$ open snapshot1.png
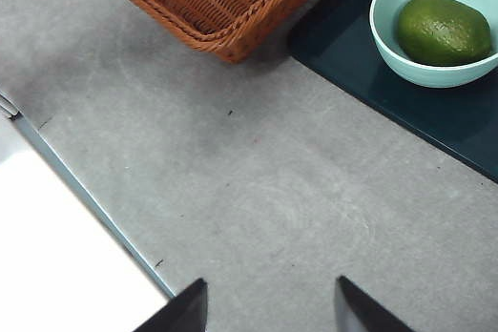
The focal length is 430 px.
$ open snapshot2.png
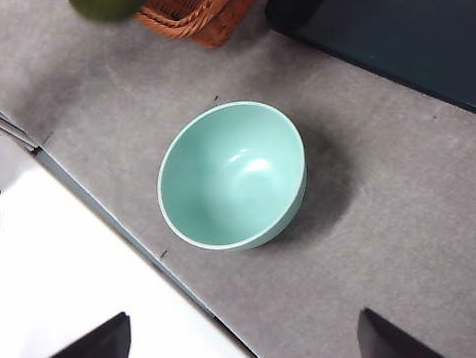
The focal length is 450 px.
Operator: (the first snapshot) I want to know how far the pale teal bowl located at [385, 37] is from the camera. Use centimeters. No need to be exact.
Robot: 37cm
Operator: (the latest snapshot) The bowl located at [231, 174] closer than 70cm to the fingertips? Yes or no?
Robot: yes
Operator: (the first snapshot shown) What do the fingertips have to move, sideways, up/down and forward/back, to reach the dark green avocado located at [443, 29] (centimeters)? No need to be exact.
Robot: right by 14cm / up by 7cm / forward by 26cm
